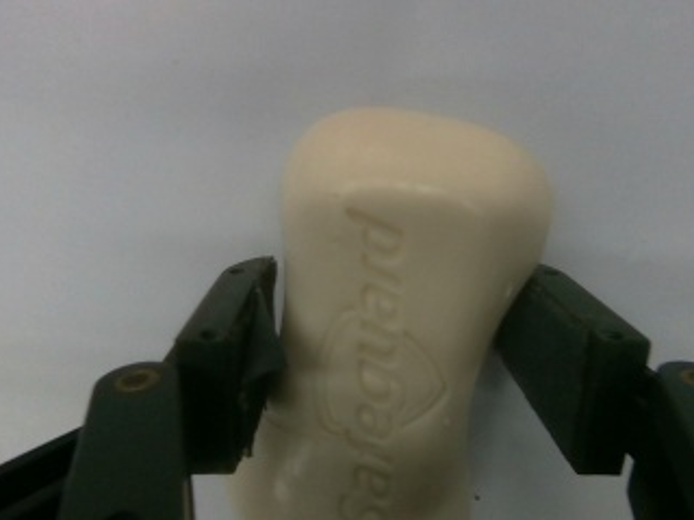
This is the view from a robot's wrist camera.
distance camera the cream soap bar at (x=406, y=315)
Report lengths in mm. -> Around 80 mm.
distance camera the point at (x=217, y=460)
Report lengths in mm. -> Around 72 mm.
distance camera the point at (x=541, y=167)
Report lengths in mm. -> Around 108 mm.
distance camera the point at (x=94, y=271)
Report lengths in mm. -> Around 130 mm.
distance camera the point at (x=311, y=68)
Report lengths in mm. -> Around 114 mm.
